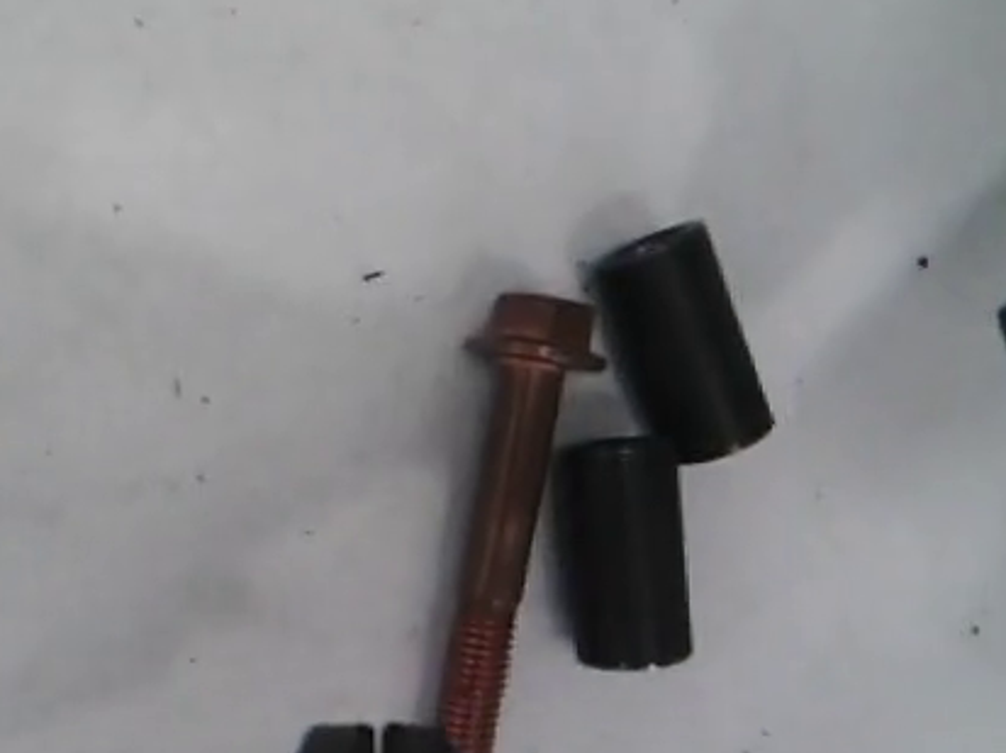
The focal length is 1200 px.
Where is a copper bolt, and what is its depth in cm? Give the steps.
Pixel: (512, 530)
Endpoints: (438, 693), (550, 299)
Apparent span = sqrt((550 - 438)^2 + (693 - 299)^2) = 410 px
Physical span: about 6.0 cm
Distance = focal length * physical span / apparent span = 1200 * 6.0 / 410 = 17.6 cm
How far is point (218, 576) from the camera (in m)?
0.17
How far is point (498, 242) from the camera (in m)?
0.18
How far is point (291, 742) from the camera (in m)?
0.17
